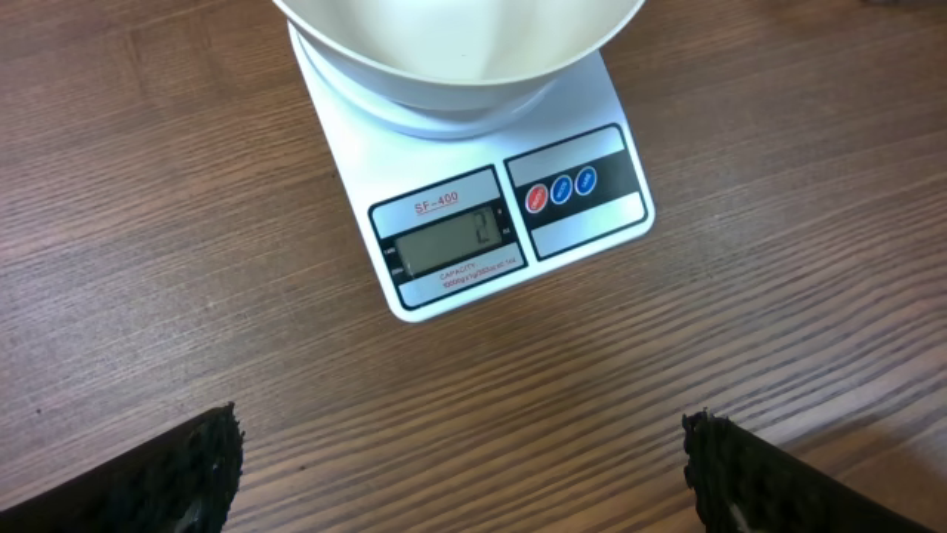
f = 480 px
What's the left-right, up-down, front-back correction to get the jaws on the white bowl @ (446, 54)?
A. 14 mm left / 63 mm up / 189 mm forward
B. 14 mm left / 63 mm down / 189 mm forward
A
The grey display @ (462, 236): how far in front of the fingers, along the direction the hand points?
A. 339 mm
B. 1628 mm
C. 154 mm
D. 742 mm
C
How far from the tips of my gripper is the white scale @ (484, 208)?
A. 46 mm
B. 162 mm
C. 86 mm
B
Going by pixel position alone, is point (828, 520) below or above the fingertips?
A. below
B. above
A
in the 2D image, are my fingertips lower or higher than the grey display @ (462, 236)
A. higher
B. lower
B
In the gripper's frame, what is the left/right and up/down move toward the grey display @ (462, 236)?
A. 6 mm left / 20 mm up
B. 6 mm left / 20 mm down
B
